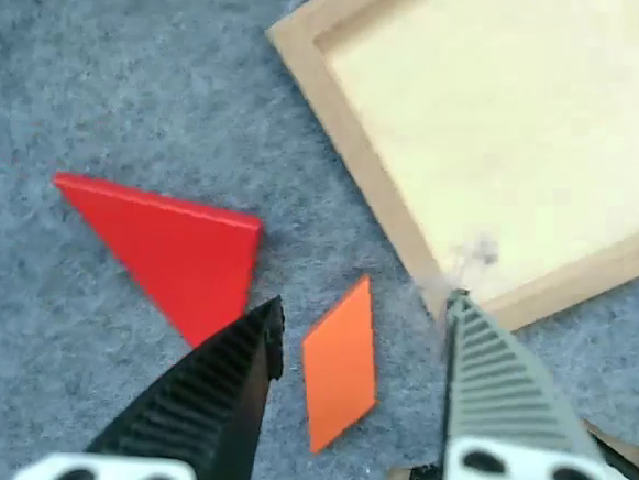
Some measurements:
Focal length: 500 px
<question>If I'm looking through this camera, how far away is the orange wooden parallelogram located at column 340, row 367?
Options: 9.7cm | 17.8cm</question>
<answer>17.8cm</answer>
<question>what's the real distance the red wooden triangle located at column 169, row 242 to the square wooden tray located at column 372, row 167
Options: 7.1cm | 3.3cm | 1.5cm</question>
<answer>7.1cm</answer>
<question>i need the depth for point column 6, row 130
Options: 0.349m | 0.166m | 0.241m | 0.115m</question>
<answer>0.166m</answer>
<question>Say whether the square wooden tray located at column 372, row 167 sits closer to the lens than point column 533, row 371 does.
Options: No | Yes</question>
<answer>No</answer>
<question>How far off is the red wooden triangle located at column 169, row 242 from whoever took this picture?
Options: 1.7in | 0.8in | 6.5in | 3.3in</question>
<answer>6.5in</answer>
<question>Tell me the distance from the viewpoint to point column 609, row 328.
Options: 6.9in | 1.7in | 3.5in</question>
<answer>6.9in</answer>
